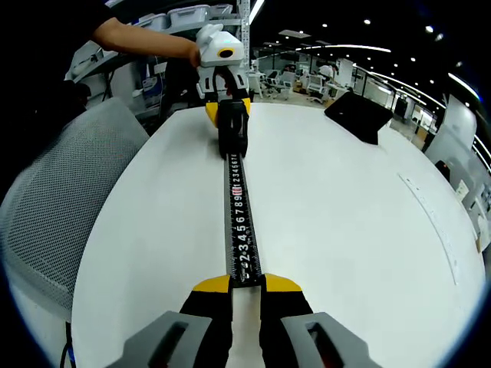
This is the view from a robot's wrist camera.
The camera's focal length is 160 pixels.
[request] Jaw opening for the black tape measure seen at <244, 266>?
[reply] 0.025 m
[request] Could you estimate how far the black tape measure seen at <244, 266> is from the camera?
[reply] 0.117 m
